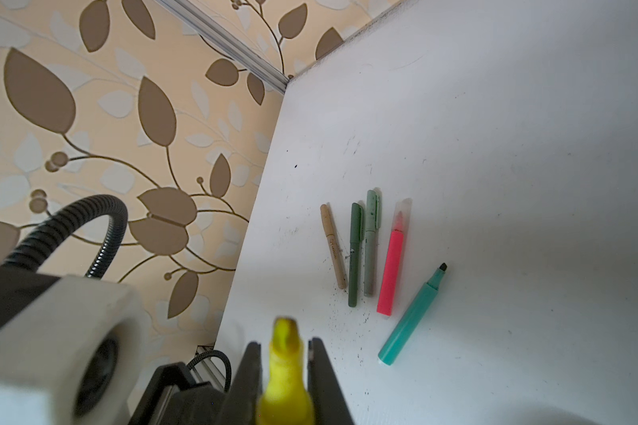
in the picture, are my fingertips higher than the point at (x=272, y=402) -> yes
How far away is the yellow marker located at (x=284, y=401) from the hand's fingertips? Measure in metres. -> 0.029 m
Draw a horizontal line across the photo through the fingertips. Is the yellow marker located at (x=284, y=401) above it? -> no
